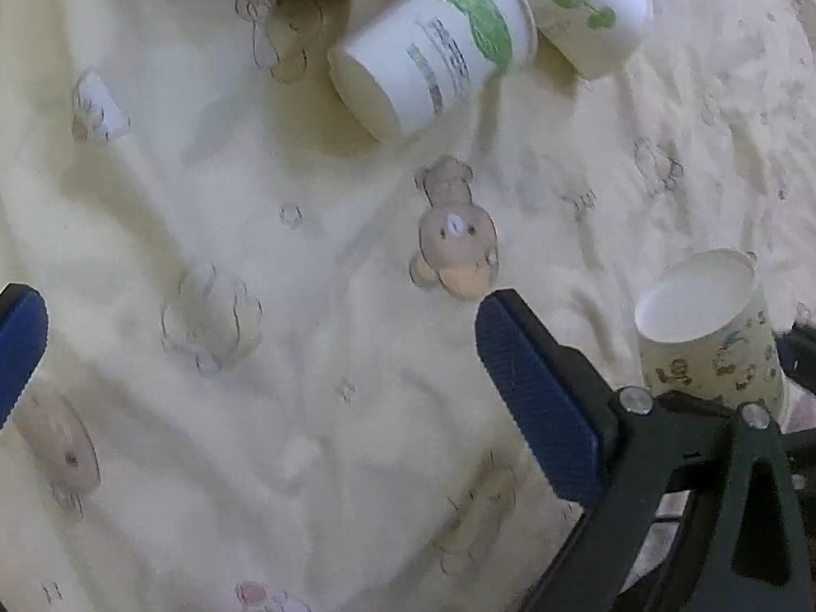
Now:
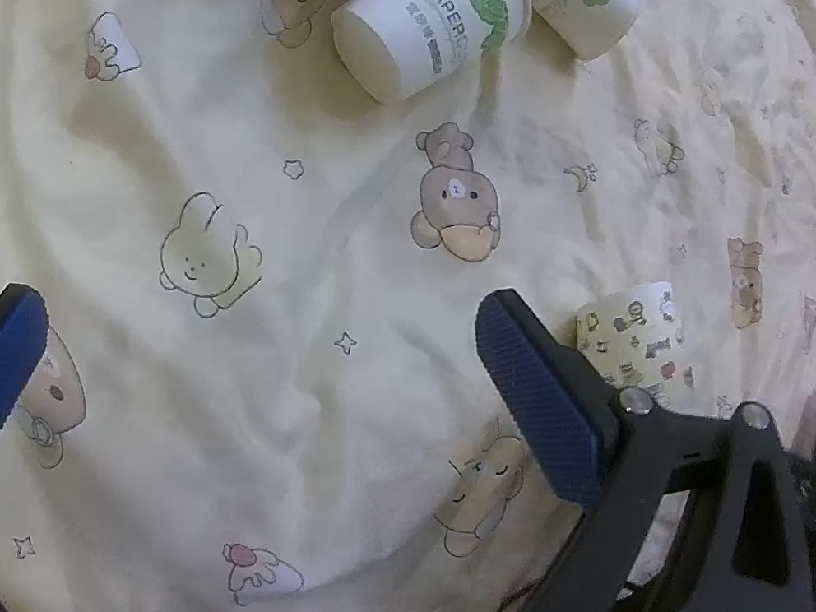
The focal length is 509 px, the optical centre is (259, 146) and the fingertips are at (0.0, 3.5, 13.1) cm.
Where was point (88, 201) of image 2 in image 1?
[85, 268]
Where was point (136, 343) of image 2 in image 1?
[142, 403]
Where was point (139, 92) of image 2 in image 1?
[129, 159]
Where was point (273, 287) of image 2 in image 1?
[274, 339]
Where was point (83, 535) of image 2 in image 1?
[106, 581]
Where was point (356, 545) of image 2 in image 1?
[358, 576]
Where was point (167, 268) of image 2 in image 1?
[169, 332]
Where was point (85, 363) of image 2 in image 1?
[95, 425]
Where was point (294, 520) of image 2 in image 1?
[299, 557]
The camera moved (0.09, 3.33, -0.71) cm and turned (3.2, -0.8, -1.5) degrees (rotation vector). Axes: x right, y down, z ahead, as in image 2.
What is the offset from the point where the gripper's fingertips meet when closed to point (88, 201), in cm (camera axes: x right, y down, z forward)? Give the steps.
Match in image 1: (85, 268)
Lens distortion: small
Without the rotation = (85, 268) rotated by (-3.2, 0.8, 1.5) degrees = (87, 293)
Parallax in y = 293 - 201 = 92 px
Pixels from centre = 293 - 146 = 147 px
Depth = (focal length × move down - pixels from centre × move ahead) / parallax = (509 × 3.33 - 147 × (-0.71)) / 92 = (1694.97 - (-104.37)) / 92 = 1799.34 / 92 = 19.6 cm
Right of the camera ≈ -6.9 cm
Down from the camera ≈ 2.2 cm
Offset = (right, down, depth) - fingertips = (-6.9, 2.2, 19.6) - (0.0, 3.5, 13.1) = (-6.9, -1.3, 6.5) cm
Would the fingertips close on that exact spot? no
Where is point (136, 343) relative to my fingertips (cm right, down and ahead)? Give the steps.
Match in image 1: (142, 403)
Lens distortion: too large to triangulate
Estimated depth ≈ 16.8 cm
Right of the camera ≈ -4.4 cm
Down from the camera ≈ 7.0 cm
Offset = (right, down, depth) - fingertips = (-4.4, 7.0, 16.8) - (0.0, 3.5, 13.1) = (-4.4, 3.5, 3.7) cm
Would the fingertips close on that exact spot? no
